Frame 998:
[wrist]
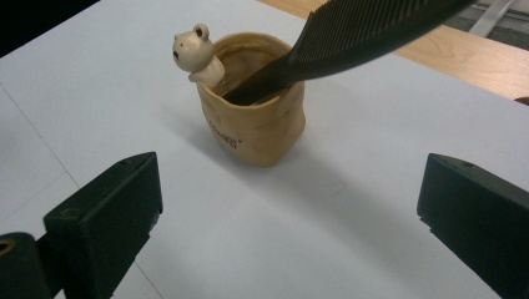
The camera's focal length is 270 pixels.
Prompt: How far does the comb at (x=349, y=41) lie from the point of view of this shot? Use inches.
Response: 4.2 inches

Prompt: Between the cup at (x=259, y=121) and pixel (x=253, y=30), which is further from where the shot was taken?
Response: pixel (x=253, y=30)

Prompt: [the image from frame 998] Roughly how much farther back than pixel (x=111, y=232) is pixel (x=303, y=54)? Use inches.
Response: 2.9 inches

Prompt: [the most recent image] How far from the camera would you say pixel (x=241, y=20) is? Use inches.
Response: 13.5 inches

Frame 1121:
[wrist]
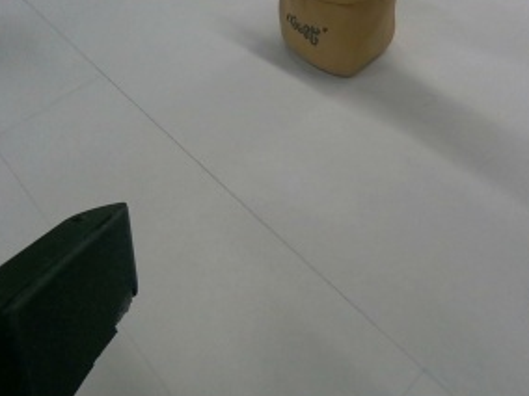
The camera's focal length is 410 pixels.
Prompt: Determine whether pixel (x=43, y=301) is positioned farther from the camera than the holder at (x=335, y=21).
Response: no

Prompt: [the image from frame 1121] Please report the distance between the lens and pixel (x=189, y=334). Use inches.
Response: 8.2 inches

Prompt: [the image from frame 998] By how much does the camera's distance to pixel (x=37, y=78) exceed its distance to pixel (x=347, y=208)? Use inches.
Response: 5.1 inches

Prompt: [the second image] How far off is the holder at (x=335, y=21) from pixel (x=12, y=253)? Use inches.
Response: 9.5 inches

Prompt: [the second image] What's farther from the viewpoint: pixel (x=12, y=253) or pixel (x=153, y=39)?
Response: pixel (x=153, y=39)

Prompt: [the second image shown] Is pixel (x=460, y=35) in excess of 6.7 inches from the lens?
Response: yes

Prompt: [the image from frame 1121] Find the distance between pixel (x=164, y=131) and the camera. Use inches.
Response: 11.3 inches

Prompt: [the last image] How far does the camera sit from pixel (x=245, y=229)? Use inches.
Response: 9.3 inches

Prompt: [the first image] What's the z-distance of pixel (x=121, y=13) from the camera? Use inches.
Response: 15.2 inches

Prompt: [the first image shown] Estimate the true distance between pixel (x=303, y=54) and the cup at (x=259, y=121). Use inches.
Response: 2.0 inches

